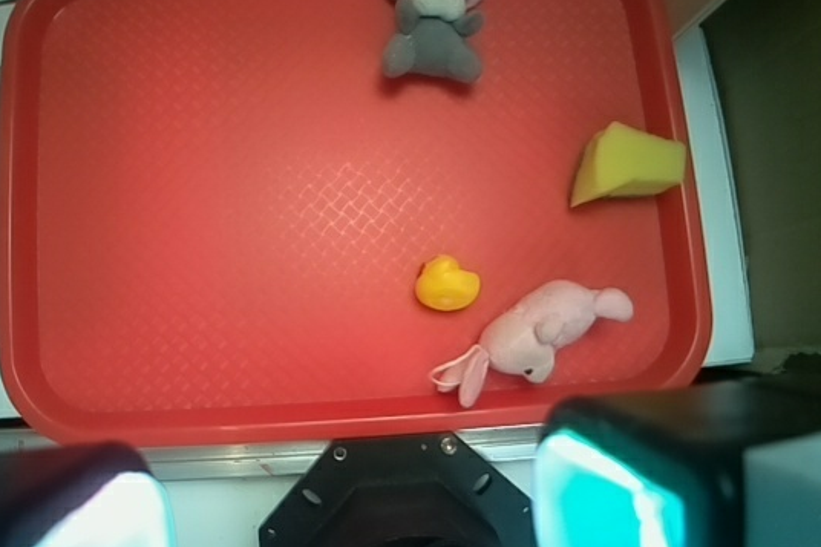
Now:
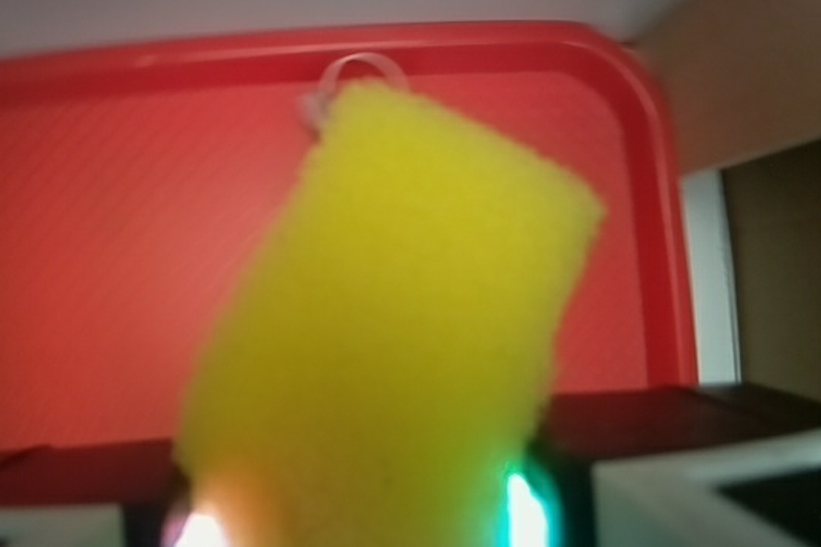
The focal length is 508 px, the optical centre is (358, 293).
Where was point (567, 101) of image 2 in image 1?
out of view
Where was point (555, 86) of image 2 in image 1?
out of view
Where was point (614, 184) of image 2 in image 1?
[619, 49]
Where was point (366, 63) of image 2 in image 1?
out of view
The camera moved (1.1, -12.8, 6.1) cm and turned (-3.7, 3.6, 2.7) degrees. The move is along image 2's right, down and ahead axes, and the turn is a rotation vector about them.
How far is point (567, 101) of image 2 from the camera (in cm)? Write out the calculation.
In image 1: out of view, so can't triangulate
Depth ≈ 25.0 cm
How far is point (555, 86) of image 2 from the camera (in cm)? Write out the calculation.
In image 1: out of view, so can't triangulate
Depth ≈ 25.0 cm
